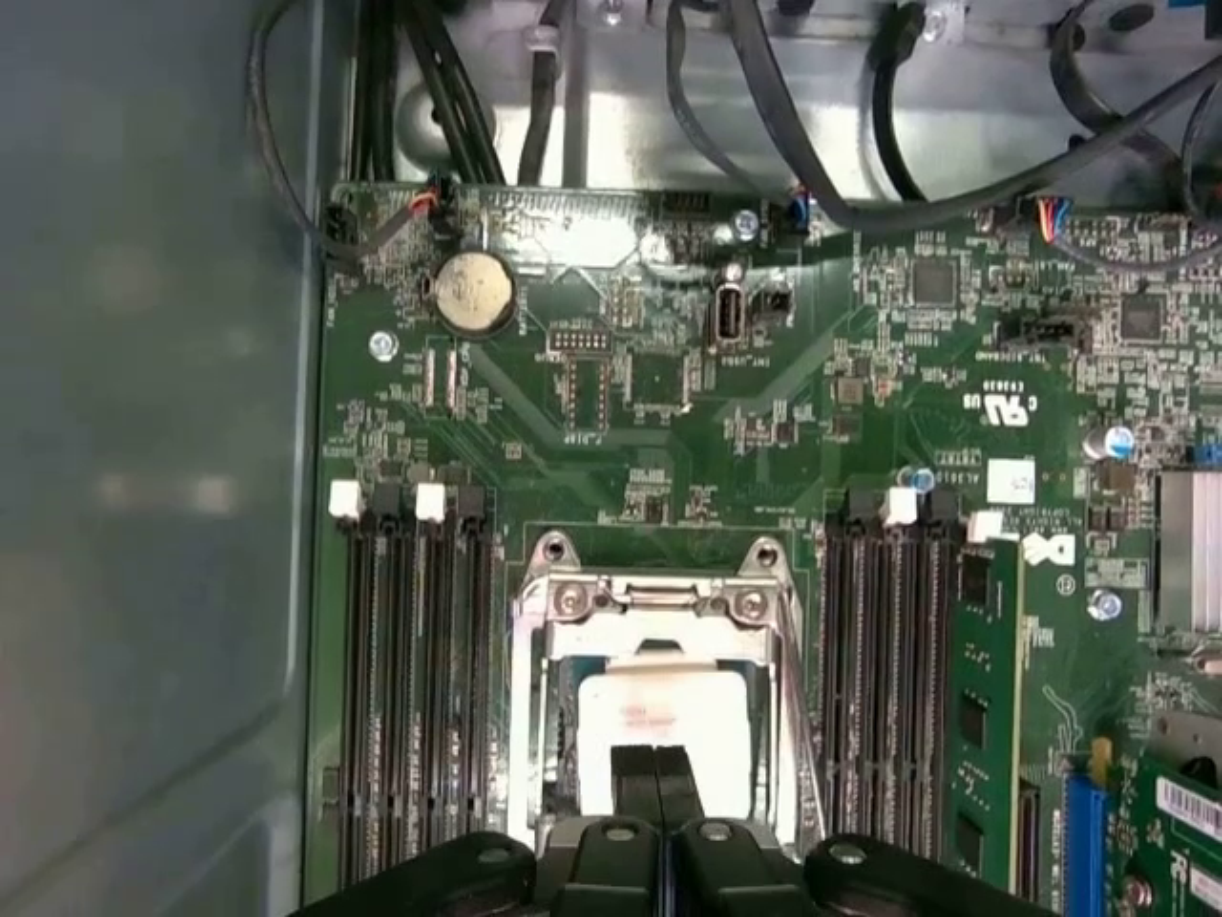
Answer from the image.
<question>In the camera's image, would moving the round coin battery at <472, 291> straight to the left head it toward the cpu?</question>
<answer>No.</answer>
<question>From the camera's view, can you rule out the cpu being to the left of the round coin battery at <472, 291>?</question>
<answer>Yes.</answer>
